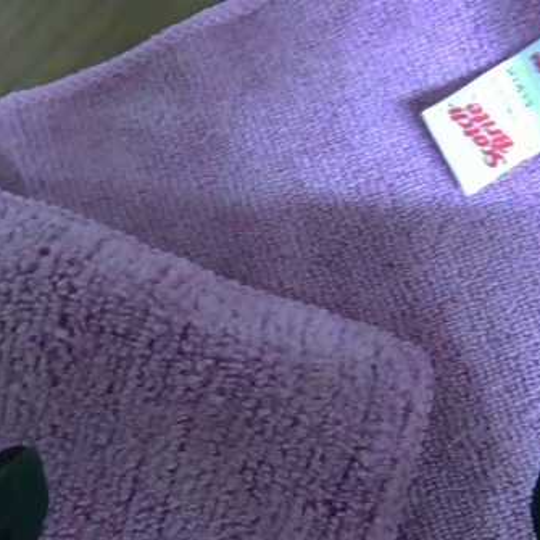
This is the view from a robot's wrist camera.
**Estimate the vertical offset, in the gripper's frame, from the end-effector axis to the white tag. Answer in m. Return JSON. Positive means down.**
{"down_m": -0.058}

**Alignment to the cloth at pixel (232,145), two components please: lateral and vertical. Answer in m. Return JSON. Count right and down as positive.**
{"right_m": -0.011, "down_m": -0.049}

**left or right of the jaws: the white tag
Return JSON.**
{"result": "right"}

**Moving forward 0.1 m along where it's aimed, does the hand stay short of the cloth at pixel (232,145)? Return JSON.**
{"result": false}

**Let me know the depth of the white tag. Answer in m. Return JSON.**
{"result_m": 0.119}

